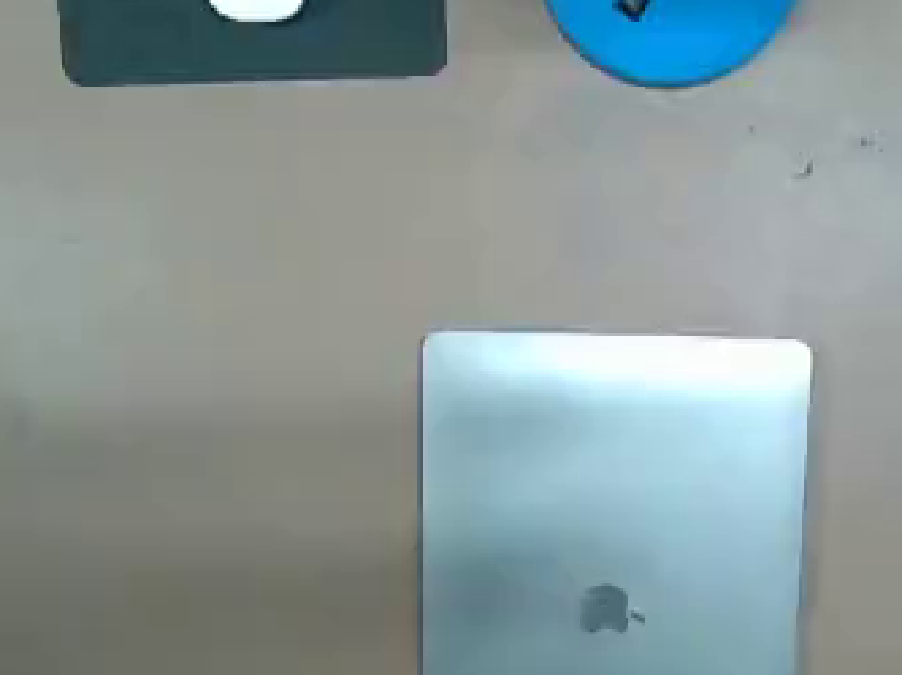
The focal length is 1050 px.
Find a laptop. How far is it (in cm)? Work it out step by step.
Pixel: (610, 481)
Edges: (421, 590), (800, 596)
Size in the image = √((800 − 421)² + (596 − 590)²) = 379 px
Physical size ≈ 21.6 cm
Distance from the camera = focal length × physical size / size in the image = 1050 × 21.6 / 379 = 59.8 cm
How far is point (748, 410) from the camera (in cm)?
58.0
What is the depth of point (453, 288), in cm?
57.5
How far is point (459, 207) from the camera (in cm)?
56.9
